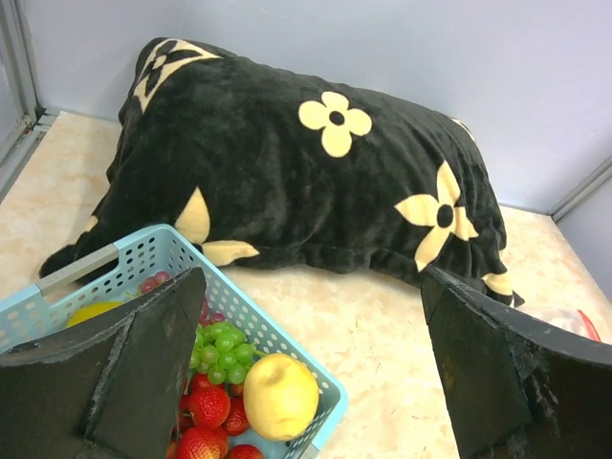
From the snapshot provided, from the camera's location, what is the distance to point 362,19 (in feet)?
1.930

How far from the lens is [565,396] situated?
0.211ft

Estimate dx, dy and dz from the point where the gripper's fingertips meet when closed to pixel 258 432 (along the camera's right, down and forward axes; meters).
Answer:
(-0.049, 0.169, 0.195)

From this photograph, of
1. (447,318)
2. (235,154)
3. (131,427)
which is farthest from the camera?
(235,154)

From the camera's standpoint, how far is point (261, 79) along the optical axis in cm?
48.9

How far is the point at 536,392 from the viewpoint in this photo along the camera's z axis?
0.238ft

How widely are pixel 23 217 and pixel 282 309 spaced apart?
0.360m

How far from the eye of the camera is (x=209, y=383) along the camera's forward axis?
0.376 meters

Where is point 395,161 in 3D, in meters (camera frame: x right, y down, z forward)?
(0.114, -0.093, 0.505)

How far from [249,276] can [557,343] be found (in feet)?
1.570

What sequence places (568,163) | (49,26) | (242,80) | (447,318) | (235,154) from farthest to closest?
(568,163), (49,26), (242,80), (235,154), (447,318)

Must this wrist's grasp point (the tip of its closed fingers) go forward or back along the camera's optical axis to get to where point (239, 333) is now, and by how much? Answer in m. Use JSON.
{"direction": "forward", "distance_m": 0.255}

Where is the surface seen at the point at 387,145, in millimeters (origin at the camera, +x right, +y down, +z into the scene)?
(104, -114, 506)

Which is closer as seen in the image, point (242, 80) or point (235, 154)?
point (235, 154)

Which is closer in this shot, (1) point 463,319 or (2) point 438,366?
(1) point 463,319

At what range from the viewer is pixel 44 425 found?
64 millimetres

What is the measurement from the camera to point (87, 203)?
525mm

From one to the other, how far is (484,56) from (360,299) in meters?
0.480

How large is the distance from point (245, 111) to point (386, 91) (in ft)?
1.107

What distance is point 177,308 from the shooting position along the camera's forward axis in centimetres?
12.1

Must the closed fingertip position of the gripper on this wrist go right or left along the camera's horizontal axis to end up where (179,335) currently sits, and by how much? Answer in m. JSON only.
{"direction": "left", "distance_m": 0.045}

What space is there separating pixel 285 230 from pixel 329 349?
0.169 m

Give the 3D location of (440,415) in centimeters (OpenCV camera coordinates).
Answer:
(17.0, 24.4, 48.7)

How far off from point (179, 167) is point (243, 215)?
93 millimetres

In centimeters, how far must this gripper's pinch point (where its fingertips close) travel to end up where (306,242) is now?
36.7

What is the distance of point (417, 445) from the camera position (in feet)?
1.481
